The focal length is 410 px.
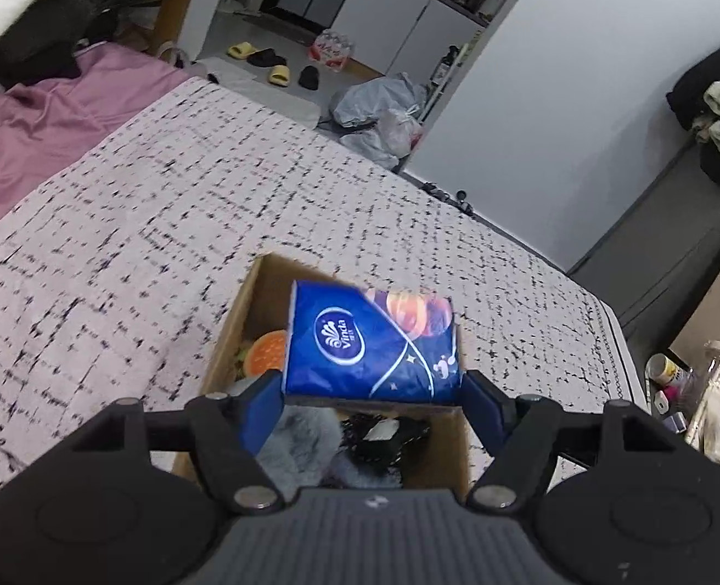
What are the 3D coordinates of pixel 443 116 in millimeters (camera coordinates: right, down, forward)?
(315, -668, 1432)

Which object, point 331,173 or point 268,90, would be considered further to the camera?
point 268,90

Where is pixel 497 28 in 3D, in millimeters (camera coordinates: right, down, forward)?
(478, -929, 1164)

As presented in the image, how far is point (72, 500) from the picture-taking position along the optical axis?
49 millimetres

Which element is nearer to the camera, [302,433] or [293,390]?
[293,390]

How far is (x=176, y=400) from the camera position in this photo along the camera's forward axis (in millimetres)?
268

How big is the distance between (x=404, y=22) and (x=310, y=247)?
239.2 cm

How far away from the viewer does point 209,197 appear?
429mm

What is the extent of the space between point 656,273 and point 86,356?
5.125ft

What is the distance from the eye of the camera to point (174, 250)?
35.2cm

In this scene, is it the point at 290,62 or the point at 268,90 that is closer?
the point at 268,90

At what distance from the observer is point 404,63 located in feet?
7.685

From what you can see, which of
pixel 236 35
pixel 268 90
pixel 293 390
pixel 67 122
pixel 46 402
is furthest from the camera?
pixel 236 35

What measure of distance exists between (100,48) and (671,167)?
1912mm

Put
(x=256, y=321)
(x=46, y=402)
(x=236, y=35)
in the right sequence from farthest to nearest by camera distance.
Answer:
1. (x=236, y=35)
2. (x=256, y=321)
3. (x=46, y=402)

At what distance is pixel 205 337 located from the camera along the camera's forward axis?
1.035 ft

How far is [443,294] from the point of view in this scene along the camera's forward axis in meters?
0.505

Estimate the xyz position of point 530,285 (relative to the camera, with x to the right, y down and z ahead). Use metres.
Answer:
(0.281, -0.011, 0.634)

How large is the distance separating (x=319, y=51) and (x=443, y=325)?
2558 millimetres

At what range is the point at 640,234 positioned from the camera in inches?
52.91

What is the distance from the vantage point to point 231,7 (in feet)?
7.747

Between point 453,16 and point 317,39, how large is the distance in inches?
33.91

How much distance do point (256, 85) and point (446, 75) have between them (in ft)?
2.808
